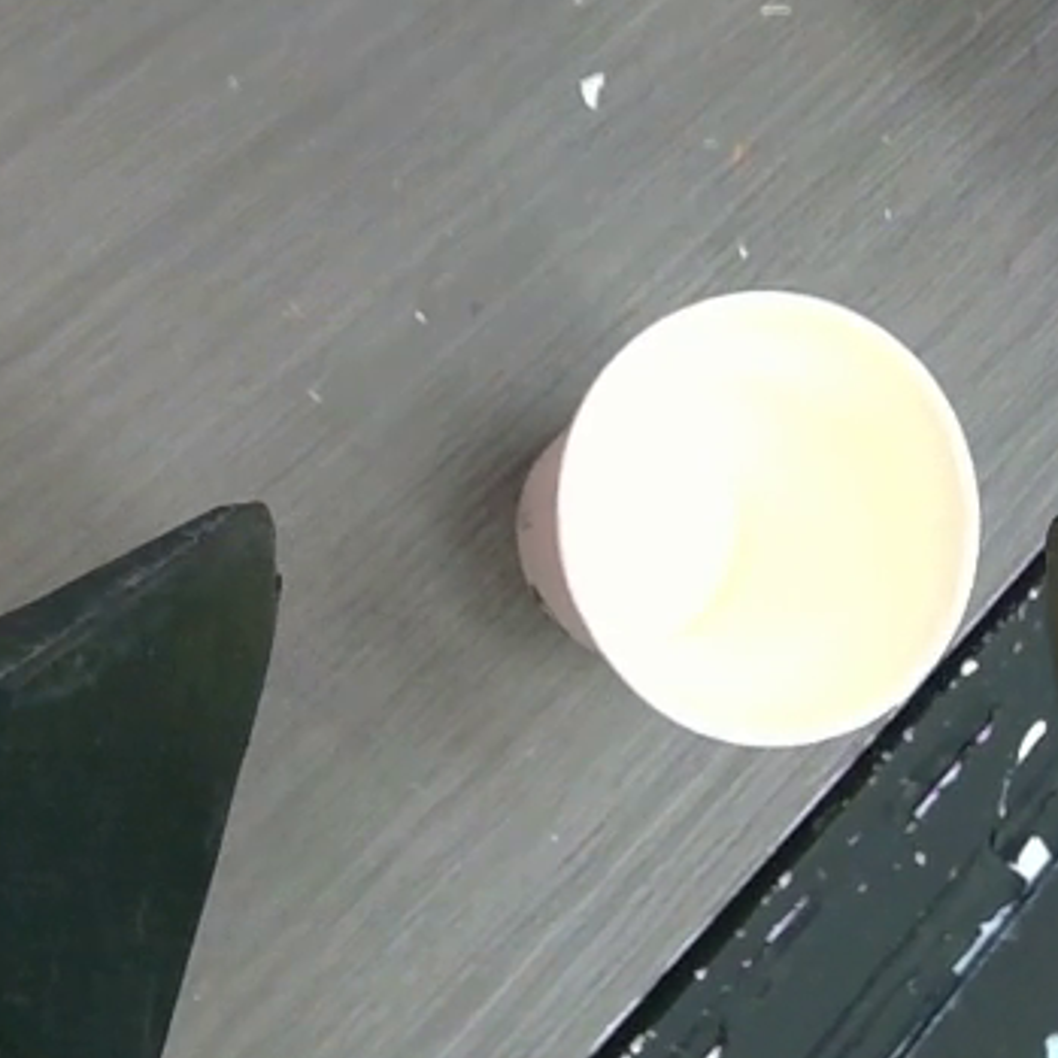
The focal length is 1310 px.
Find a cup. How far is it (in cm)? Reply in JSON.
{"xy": [747, 498], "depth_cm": 35.1}
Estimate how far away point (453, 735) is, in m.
0.337
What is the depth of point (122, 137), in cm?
33.3
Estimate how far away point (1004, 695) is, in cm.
38.7
